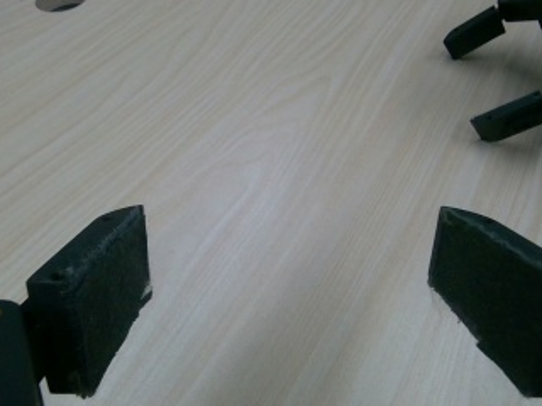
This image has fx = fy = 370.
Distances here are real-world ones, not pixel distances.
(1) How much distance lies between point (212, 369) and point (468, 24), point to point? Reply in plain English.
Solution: Measured point to point, point (212, 369) and point (468, 24) are 31.5 centimetres apart.
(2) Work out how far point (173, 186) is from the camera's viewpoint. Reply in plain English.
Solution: The image puts point (173, 186) at a depth of 23.5 centimetres.
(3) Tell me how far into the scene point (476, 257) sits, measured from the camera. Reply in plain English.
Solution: From the look of it, point (476, 257) is 8.2 centimetres from the camera.
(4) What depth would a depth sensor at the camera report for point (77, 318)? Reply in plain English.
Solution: Point (77, 318) appears at a camera distance of 6.4 centimetres.
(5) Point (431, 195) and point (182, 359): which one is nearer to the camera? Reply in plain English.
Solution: Of point (182, 359) and point (431, 195), the one nearer the lens is point (182, 359).
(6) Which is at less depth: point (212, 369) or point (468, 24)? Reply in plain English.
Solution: Comparing point (212, 369) with point (468, 24), the nearer to the camera is point (212, 369).
